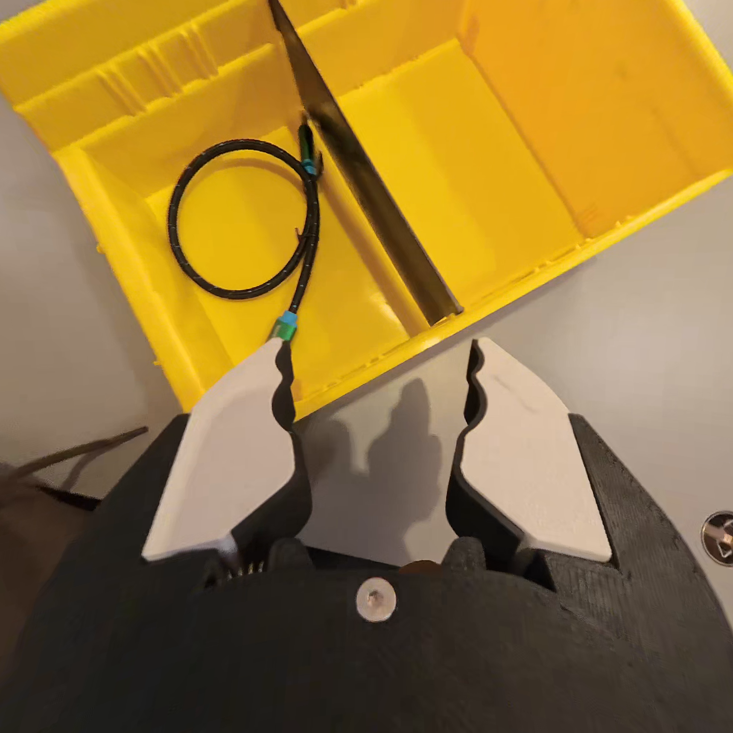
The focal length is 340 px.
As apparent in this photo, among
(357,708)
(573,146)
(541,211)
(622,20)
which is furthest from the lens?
(541,211)

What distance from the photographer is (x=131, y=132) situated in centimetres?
21.2

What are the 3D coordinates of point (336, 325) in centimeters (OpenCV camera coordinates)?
(-1.9, -2.9, 24.1)

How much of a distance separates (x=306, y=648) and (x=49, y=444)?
28.5cm

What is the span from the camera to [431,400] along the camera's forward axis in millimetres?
234

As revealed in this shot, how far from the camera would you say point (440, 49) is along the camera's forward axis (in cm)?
25.2

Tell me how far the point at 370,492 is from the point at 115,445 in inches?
6.89

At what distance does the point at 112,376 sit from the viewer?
24.7 cm

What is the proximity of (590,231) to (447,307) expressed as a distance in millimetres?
140

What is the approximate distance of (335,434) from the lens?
236 millimetres

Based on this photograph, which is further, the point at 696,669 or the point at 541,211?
the point at 541,211

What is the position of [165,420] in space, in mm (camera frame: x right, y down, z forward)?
(-135, 36, 243)

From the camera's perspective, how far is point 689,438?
222 millimetres

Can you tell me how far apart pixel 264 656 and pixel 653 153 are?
0.255 m

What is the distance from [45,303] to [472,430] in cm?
30.9

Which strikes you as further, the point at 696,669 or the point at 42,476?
the point at 42,476

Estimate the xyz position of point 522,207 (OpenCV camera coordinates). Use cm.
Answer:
(11.3, -11.4, 23.9)

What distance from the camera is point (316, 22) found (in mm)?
203

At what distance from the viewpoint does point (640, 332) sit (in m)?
0.231

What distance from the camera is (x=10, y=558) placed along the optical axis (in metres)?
0.196

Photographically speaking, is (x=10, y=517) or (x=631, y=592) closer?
(x=631, y=592)

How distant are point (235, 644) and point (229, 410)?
0.182ft

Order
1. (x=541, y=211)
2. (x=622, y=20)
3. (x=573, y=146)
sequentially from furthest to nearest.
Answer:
1. (x=541, y=211)
2. (x=573, y=146)
3. (x=622, y=20)
